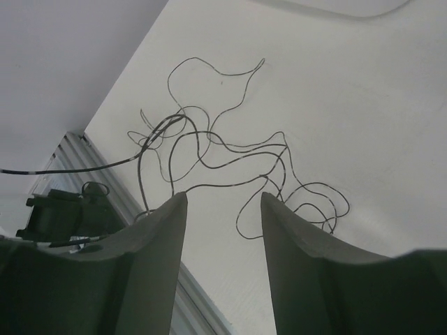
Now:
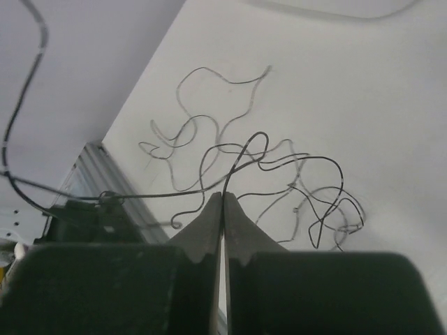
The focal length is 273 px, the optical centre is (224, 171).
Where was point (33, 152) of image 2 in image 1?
[10, 139]
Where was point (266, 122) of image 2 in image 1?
[258, 115]
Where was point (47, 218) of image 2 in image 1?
[31, 208]
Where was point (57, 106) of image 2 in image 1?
[38, 91]
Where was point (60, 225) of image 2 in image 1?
[43, 214]
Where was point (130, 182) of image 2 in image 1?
[115, 172]
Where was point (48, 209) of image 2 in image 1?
[32, 198]
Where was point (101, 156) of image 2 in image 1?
[83, 146]
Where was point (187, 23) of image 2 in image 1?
[178, 12]
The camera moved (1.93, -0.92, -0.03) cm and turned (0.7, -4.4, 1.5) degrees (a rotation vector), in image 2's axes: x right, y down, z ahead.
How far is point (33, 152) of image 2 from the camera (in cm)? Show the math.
Same point in image 1: (10, 139)
Lens distortion: small
With the camera's turn undone = (10, 139) rotated by (-0.7, 4.4, -1.5) degrees = (42, 149)
Parallax in x = 42 - 33 = 9 px, too small to triangulate
Depth ≈ 67.4 cm
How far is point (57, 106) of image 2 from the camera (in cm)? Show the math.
Same point in image 1: (38, 91)
Lens distortion: small
With the camera's turn undone = (38, 91) rotated by (-0.7, 4.4, -1.5) degrees = (66, 103)
Parallax in x = 66 - 57 = 9 px, too small to triangulate
Depth ≈ 65.1 cm
